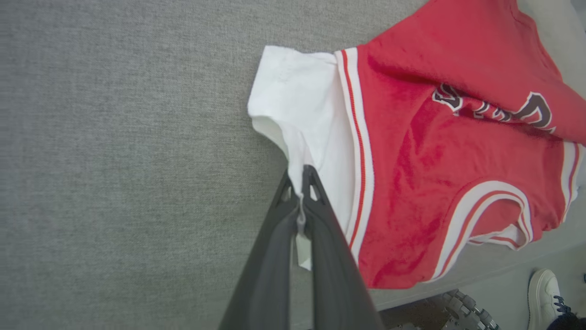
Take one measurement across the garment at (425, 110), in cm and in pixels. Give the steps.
Actual size: about 17.5 cm
Edge pixels: (400, 22), (464, 246)
Size in the image = sqrt((464 - 400)^2 + (246 - 22)^2) = 233 px
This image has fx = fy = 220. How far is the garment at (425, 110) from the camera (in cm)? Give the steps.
Distance from the camera = focal length * actual size / size in the image = 220 * 17.5 / 233 = 16.5 cm
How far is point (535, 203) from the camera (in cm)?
21.1
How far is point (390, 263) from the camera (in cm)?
15.6
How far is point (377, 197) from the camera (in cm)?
15.5
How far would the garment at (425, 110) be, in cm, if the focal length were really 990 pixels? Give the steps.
Distance from the camera = focal length * actual size / size in the image = 990 * 17.5 / 233 = 74.4 cm
